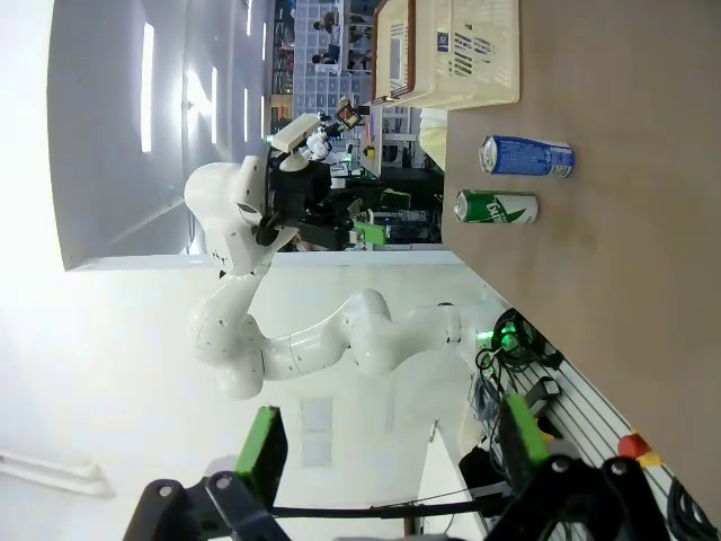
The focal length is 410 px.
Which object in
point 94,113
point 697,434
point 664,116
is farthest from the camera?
point 94,113

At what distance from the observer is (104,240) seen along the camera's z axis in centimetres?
211.3

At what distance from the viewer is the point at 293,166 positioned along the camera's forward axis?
1.642ft

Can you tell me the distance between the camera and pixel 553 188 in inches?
21.33

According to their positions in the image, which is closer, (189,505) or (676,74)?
(189,505)

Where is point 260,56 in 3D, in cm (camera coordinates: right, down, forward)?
(-144.6, -305.7, 492.2)

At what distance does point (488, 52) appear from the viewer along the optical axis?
0.575 meters

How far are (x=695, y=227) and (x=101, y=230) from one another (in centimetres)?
260.8

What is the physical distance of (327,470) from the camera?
7.433 feet

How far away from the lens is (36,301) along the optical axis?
168.7 centimetres

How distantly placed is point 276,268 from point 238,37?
157.59 inches

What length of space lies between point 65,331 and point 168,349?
24.70 inches

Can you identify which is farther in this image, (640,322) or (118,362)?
(118,362)

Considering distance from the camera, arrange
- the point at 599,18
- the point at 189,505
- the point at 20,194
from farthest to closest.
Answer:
the point at 20,194 > the point at 599,18 > the point at 189,505

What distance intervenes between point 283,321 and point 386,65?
134.6 centimetres

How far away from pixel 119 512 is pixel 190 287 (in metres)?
1.821

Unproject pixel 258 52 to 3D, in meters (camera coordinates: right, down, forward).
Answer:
(-1.468, -3.102, 4.865)

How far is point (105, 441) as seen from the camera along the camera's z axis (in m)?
2.002

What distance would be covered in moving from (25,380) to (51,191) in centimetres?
120.4

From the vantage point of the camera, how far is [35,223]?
157.1 centimetres

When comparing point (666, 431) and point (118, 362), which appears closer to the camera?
point (666, 431)

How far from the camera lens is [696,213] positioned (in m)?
0.292

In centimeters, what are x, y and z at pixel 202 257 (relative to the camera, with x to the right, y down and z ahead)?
(-82.5, -11.1, 194.6)
